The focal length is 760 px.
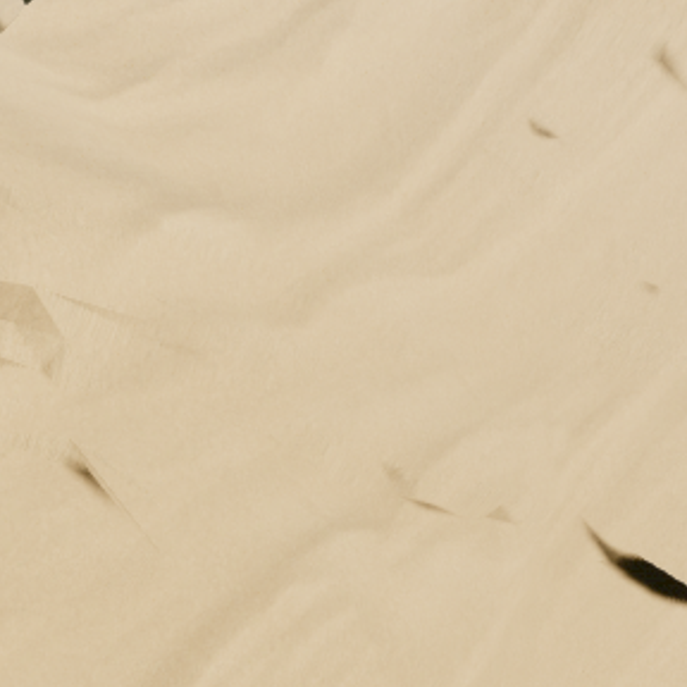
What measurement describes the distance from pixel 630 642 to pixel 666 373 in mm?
3010

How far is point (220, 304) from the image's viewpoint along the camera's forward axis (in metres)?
5.91

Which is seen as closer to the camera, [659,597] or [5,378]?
[5,378]

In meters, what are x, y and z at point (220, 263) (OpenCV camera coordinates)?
(-1.00, -0.60, 6.05)

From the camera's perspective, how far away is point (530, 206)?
8.54 meters

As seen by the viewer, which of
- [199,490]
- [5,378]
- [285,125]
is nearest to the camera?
[5,378]

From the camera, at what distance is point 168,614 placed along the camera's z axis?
200 inches

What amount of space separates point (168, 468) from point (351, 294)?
235 centimetres

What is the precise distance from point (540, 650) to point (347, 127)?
18.2 ft

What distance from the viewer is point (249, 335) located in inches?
239

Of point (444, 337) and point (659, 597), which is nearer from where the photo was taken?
point (444, 337)

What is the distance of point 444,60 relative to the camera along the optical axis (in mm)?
8051

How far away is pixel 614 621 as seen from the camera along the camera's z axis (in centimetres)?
852

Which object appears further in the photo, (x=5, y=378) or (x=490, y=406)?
(x=490, y=406)

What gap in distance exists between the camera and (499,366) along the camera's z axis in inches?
315

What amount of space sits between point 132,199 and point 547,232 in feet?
15.4

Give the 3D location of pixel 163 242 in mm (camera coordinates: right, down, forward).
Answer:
(-1349, -722, 5609)

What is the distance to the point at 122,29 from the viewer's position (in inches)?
250

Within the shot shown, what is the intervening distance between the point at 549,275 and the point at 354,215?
2.36 metres

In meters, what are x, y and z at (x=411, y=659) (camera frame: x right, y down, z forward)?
(0.54, 2.63, 6.19)

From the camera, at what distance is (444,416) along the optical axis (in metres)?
7.04

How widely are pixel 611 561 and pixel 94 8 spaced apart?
7541 mm

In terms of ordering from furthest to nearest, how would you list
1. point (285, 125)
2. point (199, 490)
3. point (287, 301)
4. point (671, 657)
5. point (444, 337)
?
point (671, 657), point (444, 337), point (285, 125), point (287, 301), point (199, 490)
